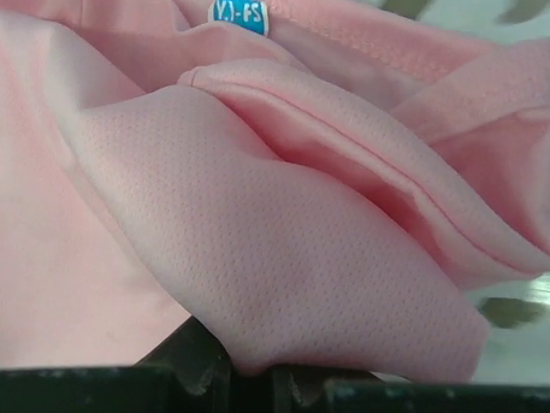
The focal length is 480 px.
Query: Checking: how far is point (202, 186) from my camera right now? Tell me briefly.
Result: Looks like 93 millimeters.
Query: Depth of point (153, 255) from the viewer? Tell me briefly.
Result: Approximately 91 millimeters.
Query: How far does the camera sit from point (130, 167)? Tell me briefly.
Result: Estimated at 98 millimeters.
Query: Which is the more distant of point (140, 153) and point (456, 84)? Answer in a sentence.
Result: Point (456, 84) is further away.
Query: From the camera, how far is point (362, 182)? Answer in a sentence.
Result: It's about 118 millimeters away.
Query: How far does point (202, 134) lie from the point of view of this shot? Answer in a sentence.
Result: Its depth is about 102 millimeters.
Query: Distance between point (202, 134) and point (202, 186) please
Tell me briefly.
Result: roughly 15 millimeters
